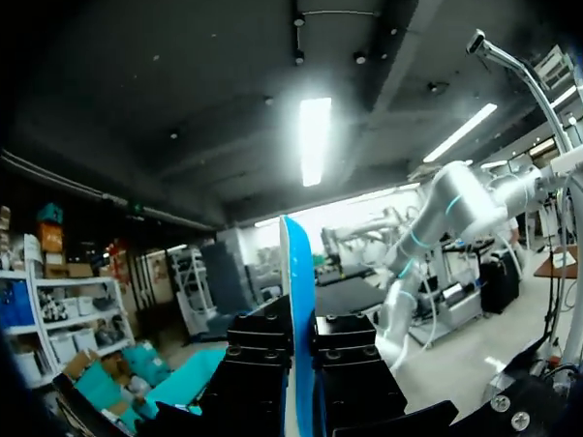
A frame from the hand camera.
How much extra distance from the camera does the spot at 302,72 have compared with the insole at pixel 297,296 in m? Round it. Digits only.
1.8

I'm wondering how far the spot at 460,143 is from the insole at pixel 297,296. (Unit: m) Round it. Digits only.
5.8

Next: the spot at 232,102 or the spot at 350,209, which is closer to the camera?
spot at 232,102

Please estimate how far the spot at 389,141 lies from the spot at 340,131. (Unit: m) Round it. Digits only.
1.2

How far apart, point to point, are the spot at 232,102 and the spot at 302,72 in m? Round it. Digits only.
0.9

